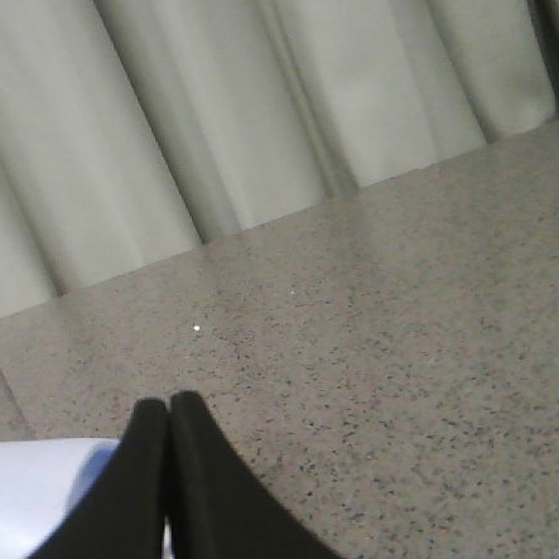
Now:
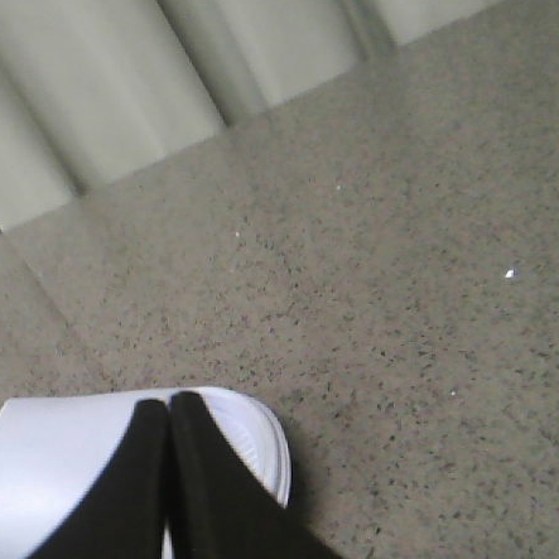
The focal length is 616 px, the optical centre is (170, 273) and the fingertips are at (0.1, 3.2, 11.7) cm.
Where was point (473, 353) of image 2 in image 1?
[392, 423]
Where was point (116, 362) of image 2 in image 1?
[64, 435]
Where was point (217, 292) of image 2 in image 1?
[170, 374]
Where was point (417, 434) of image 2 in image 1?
[332, 490]
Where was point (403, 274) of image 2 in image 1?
[338, 360]
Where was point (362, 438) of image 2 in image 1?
[282, 494]
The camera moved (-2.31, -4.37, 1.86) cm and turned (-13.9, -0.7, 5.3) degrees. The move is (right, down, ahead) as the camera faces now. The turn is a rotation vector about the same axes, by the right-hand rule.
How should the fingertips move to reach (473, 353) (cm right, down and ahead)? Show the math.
In image 1: (392, 423)
Lens distortion: small
With the camera's turn undone = (392, 423) rotated by (13.9, 0.7, -5.3) degrees = (401, 250)
Disparity in y = 250 − 353 = -103 px
Pixels from centre = 250 − 273 = -23 px
Depth = (focal length × move down − pixels from centre × move ahead) ÷ disparity = (616 × (-4.37) − (-23) × 1.86) ÷ (-103) = (-2691.92 − (-42.78)) ÷ (-103) = -2649.14 ÷ (-103) = 25.7 cm
Right of the camera = (x − centre x) × depth ÷ focal length = (473 − 170) × 25.7 ÷ 616 = 12.6 cm
Down from the camera = (y − centre y) × depth ÷ focal length = (353 − 273) × 25.7 ÷ 616 = 3.3 cm
From the fingertips = (right, down, depth) − fingertips = (12.6, 3.3, 25.7) − (0.1, 3.2, 11.7) = (12.5, 0.1, 14.0) cm
Would the fingertips close on that exact spot? no
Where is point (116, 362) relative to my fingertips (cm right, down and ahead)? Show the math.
In image 1: (64, 435)
Lens distortion: small
With the camera's turn undone = (64, 435) rotated by (13.9, 0.7, -5.3) degrees = (83, 290)
Disparity in y = 290 − 362 = -72 px
Pixels from centre = 290 − 273 = 17 px
Depth = (focal length × move down − pixels from centre × move ahead) ÷ disparity = (616 × (-4.37) − 17 × 1.86) ÷ (-72) = (-2691.92 − 31.62) ÷ (-72) = -2723.54 ÷ (-72) = 37.8 cm
Right of the camera = (x − centre x) × depth ÷ focal length = (116 − 170) × 37.8 ÷ 616 = -3.3 cm
Down from the camera = (y − centre y) × depth ÷ focal length = (362 − 273) × 37.8 ÷ 616 = 5.5 cm
From the fingertips = (right, down, depth) − fingertips = (-3.3, 5.5, 37.8) − (0.1, 3.2, 11.7) = (-3.4, 2.3, 26.1) cm
Would the fingertips close on that exact spot? no
